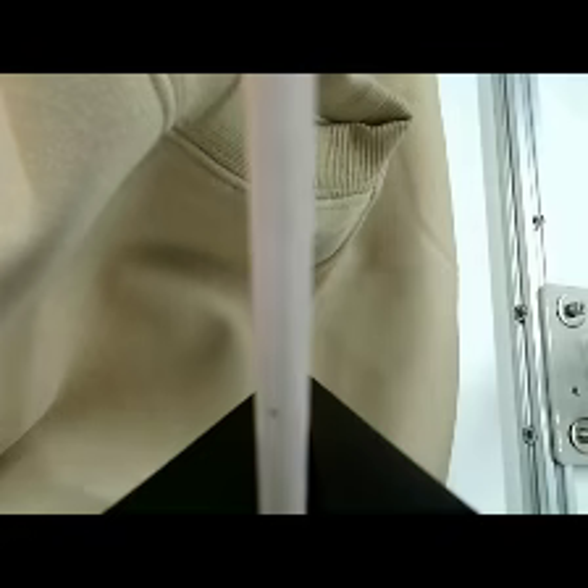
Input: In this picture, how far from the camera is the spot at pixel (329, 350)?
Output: Close to 29.4 cm.
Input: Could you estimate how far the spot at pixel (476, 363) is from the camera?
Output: That's 34.8 cm.
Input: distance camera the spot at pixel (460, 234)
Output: 36.4 cm, roughly.
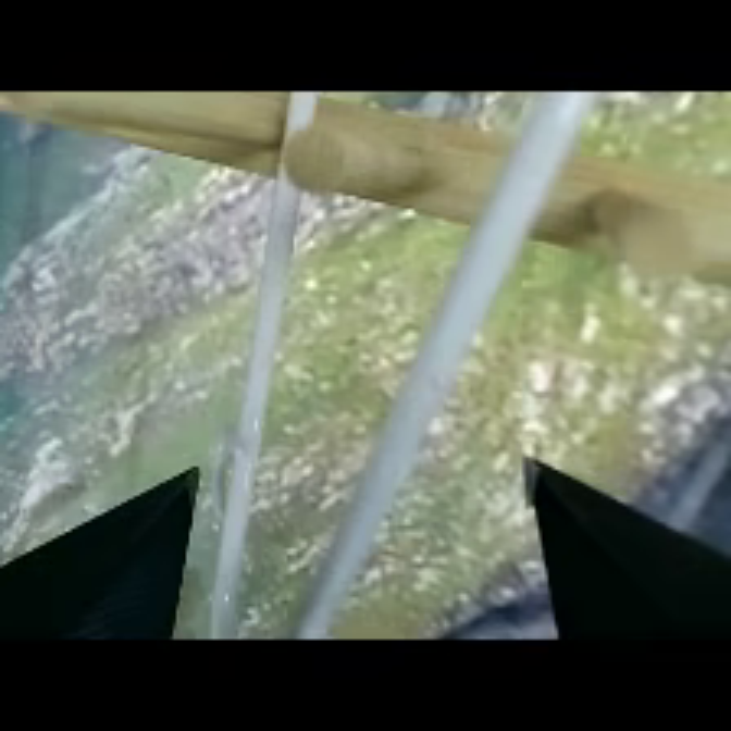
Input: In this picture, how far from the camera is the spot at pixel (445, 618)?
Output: Close to 21.2 cm.
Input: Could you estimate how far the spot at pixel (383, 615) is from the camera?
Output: That's 21.8 cm.
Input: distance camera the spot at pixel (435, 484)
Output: 20.6 cm, roughly.
